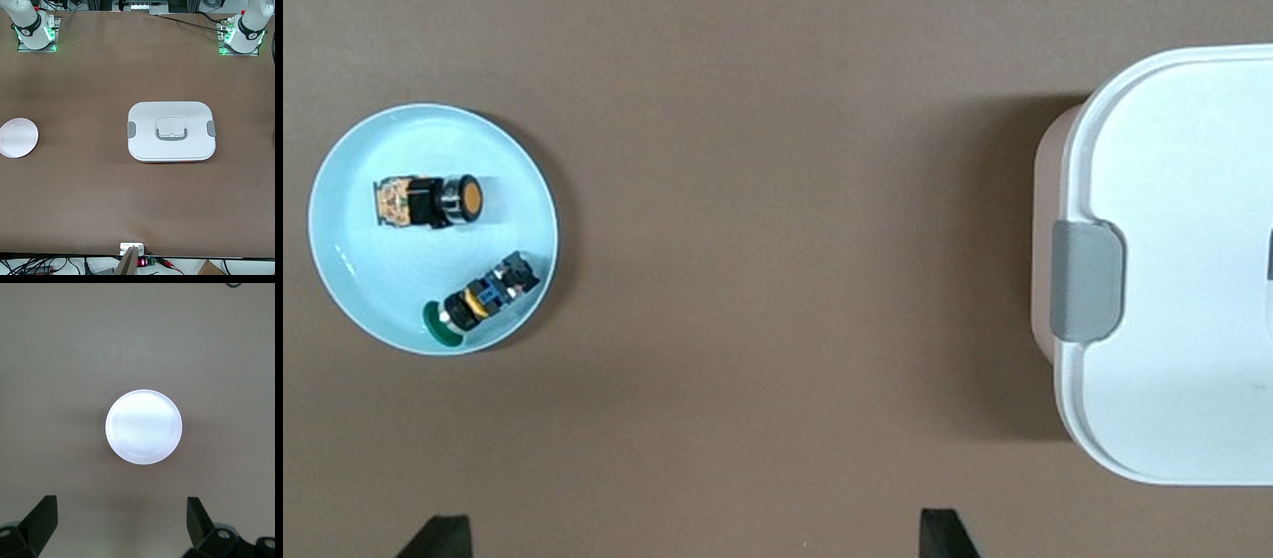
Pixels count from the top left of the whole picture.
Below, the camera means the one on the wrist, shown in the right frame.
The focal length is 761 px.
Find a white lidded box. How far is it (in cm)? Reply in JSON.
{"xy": [1234, 270], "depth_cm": 39.6}
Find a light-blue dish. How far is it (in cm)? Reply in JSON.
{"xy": [360, 256], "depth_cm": 57.2}
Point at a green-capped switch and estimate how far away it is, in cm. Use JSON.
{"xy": [482, 305], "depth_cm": 53.7}
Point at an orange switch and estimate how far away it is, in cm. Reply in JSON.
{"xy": [428, 199], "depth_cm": 53.1}
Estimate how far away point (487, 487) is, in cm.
59.9
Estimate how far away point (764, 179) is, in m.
0.553
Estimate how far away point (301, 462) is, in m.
0.604
